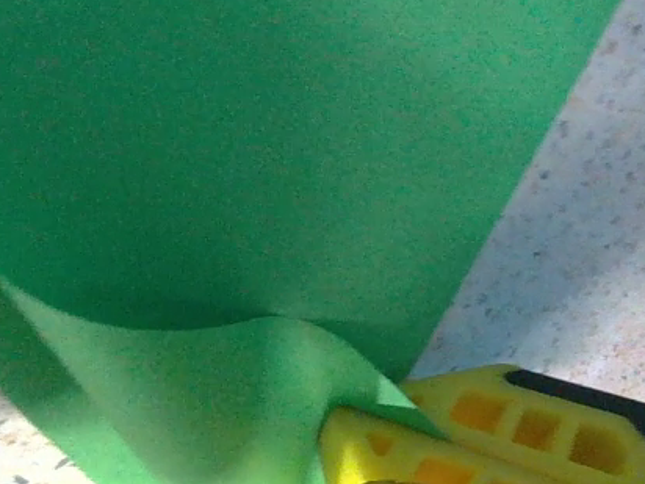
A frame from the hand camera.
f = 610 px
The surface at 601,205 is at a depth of 0.154 m.
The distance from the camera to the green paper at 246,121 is 0.088 m.
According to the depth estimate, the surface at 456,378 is 0.125 m from the camera.
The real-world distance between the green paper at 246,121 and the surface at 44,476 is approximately 0.063 m.
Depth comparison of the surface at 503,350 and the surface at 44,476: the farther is the surface at 503,350.
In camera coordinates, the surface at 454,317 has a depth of 0.139 m.
